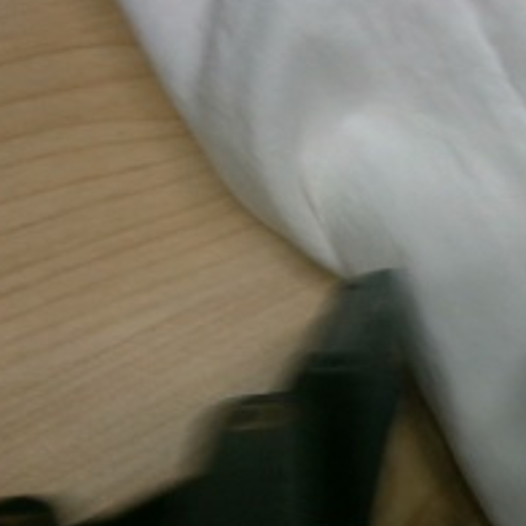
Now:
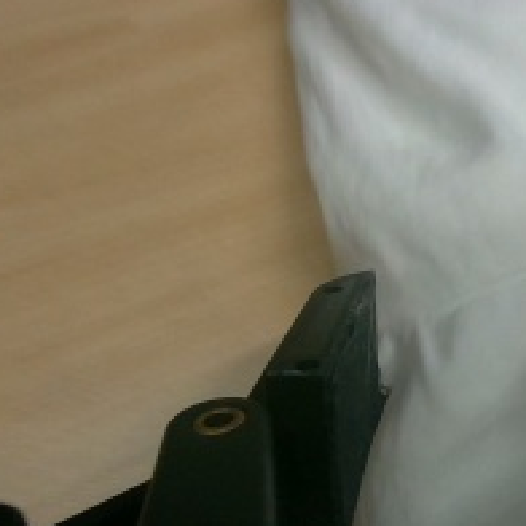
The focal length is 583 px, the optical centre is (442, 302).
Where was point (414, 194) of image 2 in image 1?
out of view
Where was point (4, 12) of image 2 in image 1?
out of view
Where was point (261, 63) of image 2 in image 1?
out of view
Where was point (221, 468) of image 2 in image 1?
on the gripper
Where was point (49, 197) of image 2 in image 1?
out of view
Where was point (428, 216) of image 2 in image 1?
out of view
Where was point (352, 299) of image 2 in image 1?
on the gripper
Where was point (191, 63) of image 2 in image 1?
out of view
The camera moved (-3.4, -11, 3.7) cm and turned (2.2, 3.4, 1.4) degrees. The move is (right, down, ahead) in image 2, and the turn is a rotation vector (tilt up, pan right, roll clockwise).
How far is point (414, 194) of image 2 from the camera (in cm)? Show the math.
In image 1: out of view, so can't triangulate
Depth ≈ 14.7 cm
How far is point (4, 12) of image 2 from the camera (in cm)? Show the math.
In image 1: out of view, so can't triangulate
Depth ≈ 17.7 cm
